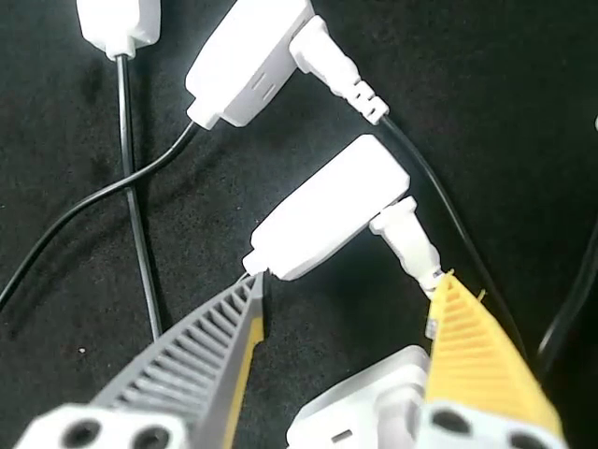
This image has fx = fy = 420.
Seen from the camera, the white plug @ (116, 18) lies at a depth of 6.5 inches.
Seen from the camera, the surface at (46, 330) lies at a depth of 7.0 inches.
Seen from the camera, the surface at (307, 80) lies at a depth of 6.2 inches.
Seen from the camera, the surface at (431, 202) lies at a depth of 5.6 inches.
